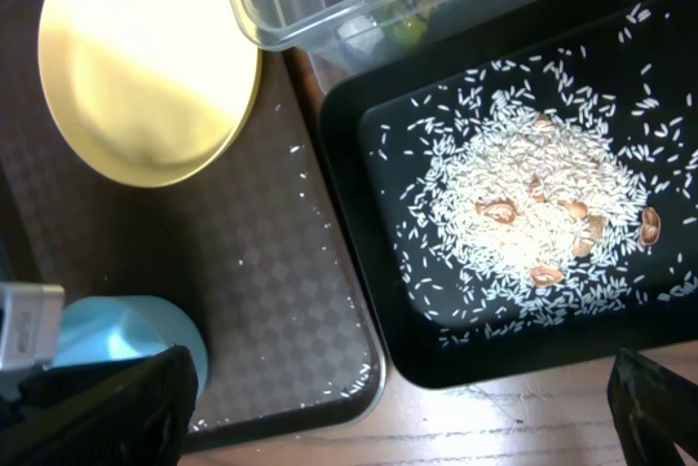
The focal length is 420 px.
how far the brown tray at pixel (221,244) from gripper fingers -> about 0.256 m
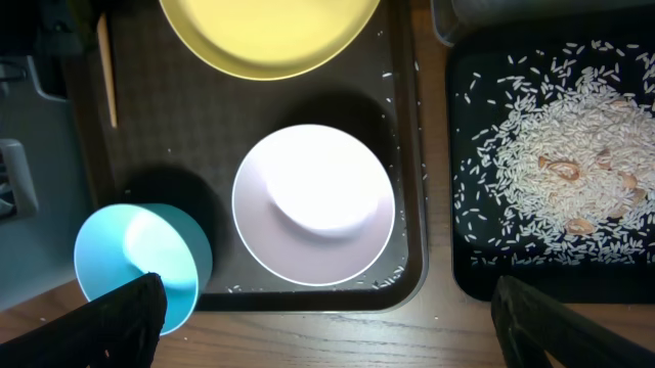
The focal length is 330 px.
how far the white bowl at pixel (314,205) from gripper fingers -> about 0.188 m
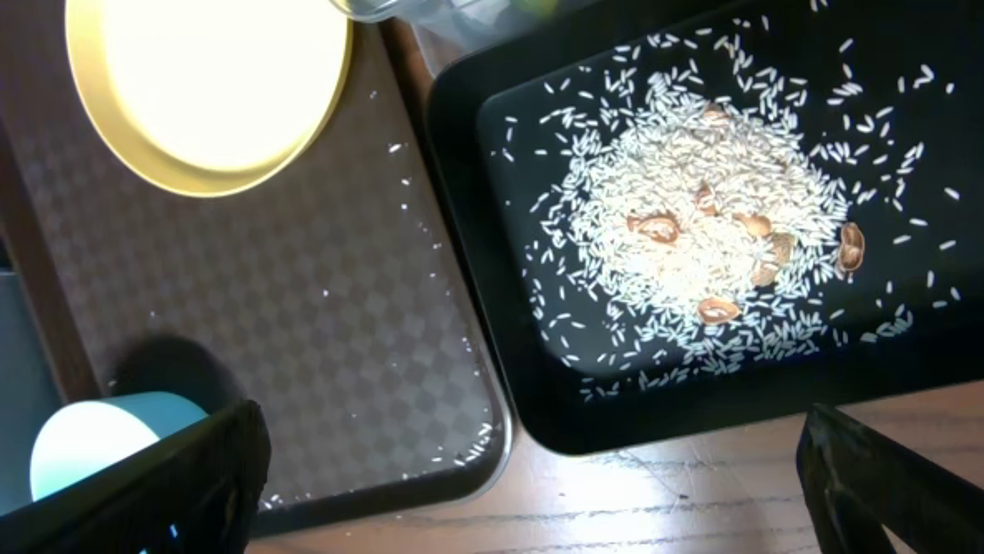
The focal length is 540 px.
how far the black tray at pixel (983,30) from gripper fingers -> about 0.257 m
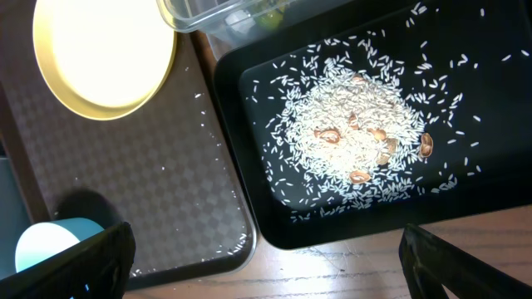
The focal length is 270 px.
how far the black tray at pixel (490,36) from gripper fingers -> about 0.256 m
